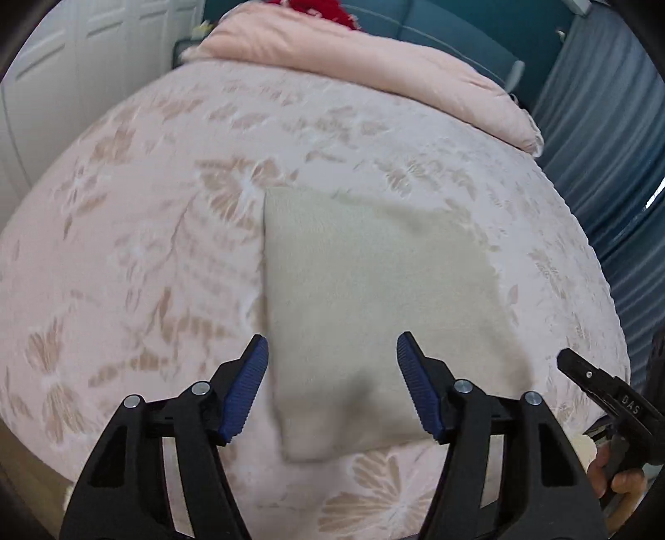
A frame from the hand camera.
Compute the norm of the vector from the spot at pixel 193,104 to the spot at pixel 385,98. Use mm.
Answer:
572 mm
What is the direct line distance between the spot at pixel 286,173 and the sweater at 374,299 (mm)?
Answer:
198 mm
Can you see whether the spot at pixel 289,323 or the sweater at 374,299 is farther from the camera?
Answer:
the sweater at 374,299
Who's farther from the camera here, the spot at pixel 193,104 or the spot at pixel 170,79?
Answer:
the spot at pixel 170,79
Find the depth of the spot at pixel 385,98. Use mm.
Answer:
662 mm
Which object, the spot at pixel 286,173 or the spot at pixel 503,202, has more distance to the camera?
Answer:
the spot at pixel 503,202
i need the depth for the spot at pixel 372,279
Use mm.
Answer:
248 mm
